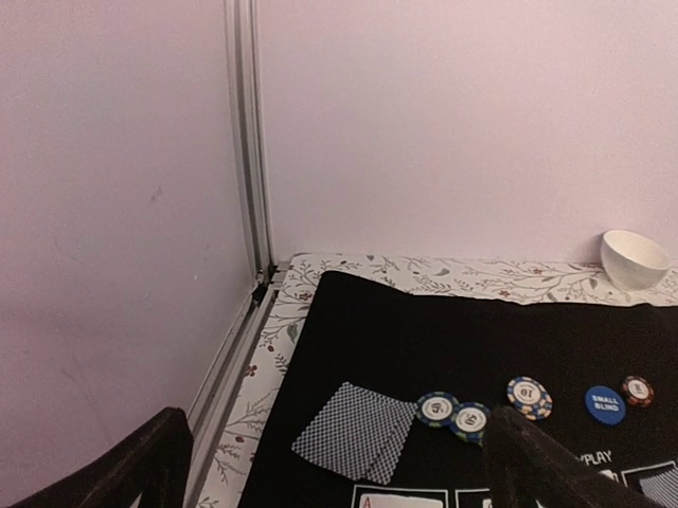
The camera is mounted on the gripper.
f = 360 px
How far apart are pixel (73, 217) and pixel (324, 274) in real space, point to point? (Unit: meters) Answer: 0.294 meters.
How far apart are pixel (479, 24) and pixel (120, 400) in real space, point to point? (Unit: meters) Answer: 0.539 meters.
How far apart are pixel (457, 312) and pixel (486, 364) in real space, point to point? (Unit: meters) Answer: 0.084 meters.
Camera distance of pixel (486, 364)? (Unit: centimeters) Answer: 33.1 centimeters.
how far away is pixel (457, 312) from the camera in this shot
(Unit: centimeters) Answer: 40.2 centimeters.
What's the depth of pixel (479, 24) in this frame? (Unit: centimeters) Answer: 36.1 centimeters.
